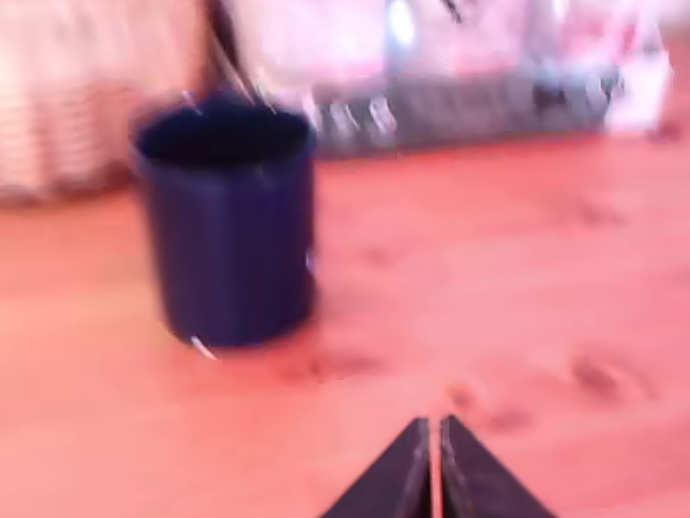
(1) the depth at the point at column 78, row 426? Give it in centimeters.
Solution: About 33.2 cm
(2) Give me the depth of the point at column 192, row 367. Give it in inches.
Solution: About 14.2 in
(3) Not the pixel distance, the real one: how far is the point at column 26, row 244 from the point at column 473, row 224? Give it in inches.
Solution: About 10.0 in
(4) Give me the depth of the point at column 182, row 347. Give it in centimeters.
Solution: About 37.1 cm
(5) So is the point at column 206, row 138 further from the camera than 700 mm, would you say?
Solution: Nope
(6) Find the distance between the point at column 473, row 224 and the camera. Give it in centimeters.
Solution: About 46.0 cm
